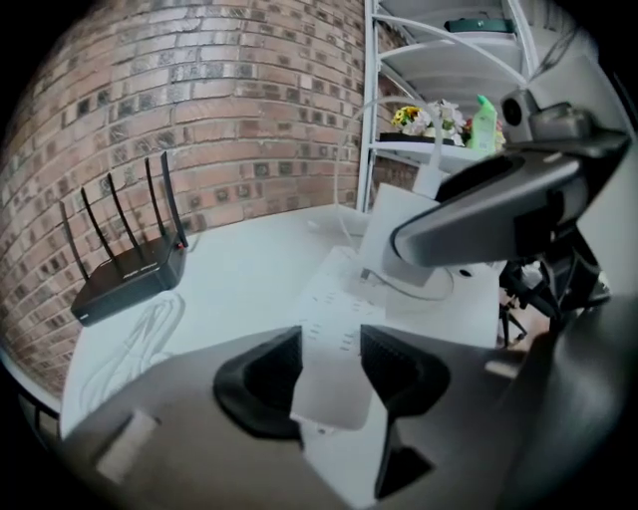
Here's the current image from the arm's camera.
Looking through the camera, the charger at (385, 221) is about 8.3 centimetres away.
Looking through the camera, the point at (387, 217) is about 8.1 centimetres away.
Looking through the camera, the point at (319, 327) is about 15.4 centimetres away.
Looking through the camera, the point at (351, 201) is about 67.1 centimetres away.
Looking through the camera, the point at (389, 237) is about 8.4 centimetres away.
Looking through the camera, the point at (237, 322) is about 15.1 centimetres away.
